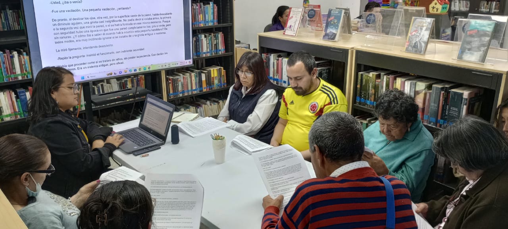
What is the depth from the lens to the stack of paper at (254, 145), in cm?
232.6
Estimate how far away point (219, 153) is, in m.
2.105
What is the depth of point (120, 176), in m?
1.905
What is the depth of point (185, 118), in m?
2.885
